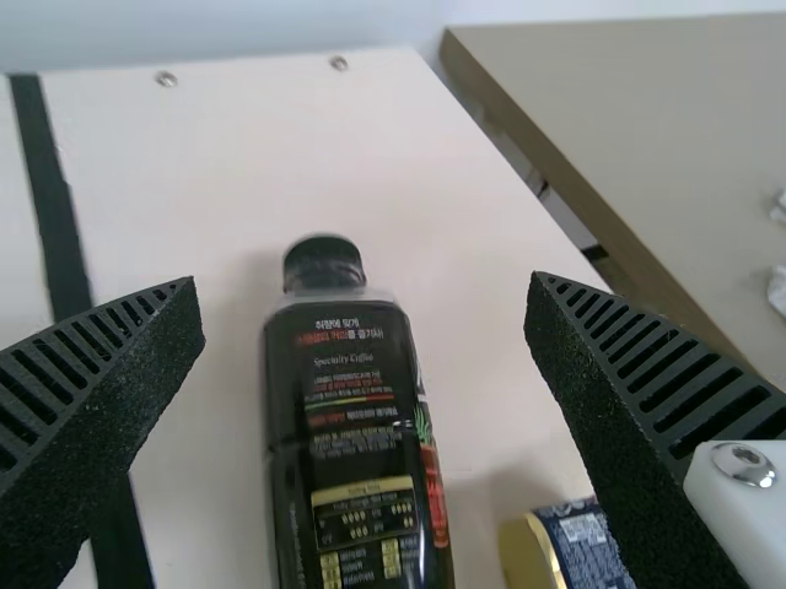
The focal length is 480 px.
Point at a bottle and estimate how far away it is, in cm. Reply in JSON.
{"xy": [343, 405], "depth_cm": 17.1}
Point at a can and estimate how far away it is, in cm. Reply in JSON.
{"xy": [571, 546], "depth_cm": 18.4}
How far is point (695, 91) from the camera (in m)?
0.497
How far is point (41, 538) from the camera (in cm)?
6.6
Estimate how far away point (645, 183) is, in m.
0.385
